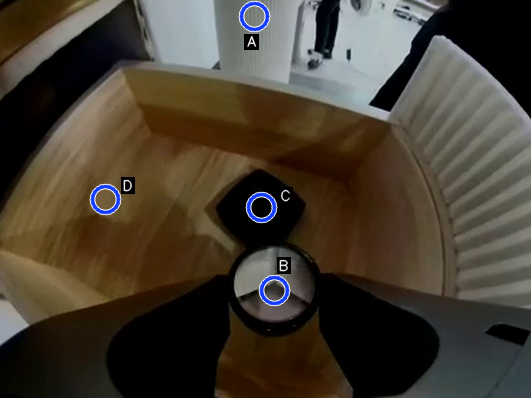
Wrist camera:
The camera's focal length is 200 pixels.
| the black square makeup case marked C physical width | 0.07 meters |
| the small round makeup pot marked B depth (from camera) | 0.10 meters |
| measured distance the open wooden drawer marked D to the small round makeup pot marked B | 0.21 meters |
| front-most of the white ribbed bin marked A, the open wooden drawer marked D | the open wooden drawer |
